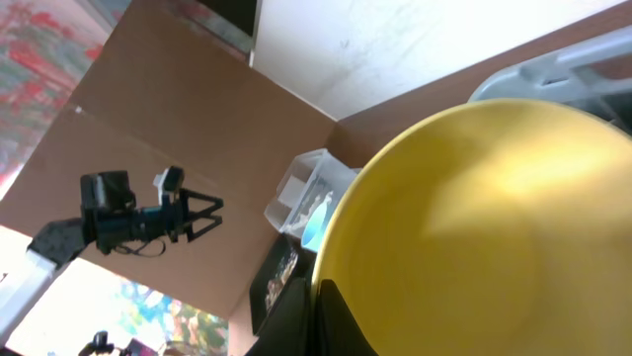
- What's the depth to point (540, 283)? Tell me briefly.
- The camera sees point (540, 283) at a depth of 115 millimetres.
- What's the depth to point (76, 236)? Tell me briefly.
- The camera sees point (76, 236) at a depth of 516 millimetres.
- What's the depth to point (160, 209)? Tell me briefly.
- The camera sees point (160, 209) at a depth of 564 millimetres.
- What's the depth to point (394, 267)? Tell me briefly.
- The camera sees point (394, 267) at a depth of 123 millimetres.
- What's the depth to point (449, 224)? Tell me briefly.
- The camera sees point (449, 224) at a depth of 122 millimetres.
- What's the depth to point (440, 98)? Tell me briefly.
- The camera sees point (440, 98) at a depth of 556 millimetres.
